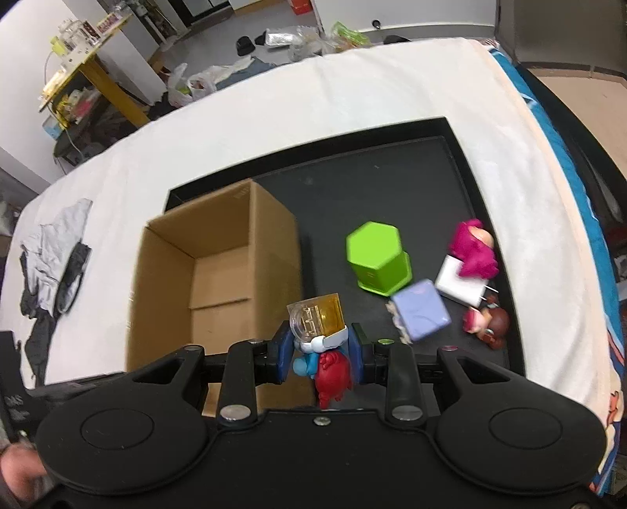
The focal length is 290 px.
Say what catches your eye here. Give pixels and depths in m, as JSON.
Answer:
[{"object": "green block", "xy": [378, 257], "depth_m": 0.250}, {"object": "tray", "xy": [450, 188], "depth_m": 0.315}]

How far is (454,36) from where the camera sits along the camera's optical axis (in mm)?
1091

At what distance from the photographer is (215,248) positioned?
34.7cm

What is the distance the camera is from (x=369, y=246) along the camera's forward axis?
0.853ft

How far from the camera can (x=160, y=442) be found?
1.64 inches

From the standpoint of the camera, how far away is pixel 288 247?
27.6 centimetres

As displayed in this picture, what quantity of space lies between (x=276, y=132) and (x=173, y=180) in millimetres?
210

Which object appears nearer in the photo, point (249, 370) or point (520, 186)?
point (249, 370)

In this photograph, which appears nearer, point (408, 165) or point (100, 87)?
point (408, 165)

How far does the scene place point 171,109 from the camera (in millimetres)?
1352

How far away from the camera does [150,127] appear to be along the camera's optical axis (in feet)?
1.92

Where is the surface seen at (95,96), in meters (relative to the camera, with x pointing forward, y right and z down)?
(1.023, -1.215, -0.864)

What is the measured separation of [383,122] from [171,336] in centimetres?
39.3

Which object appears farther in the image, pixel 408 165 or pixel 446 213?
pixel 408 165

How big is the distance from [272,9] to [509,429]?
2703mm

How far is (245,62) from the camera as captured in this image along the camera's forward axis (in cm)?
139.5

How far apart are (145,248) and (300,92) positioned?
0.37m

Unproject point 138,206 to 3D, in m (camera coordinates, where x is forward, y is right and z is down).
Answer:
(0.481, -0.359, -0.100)
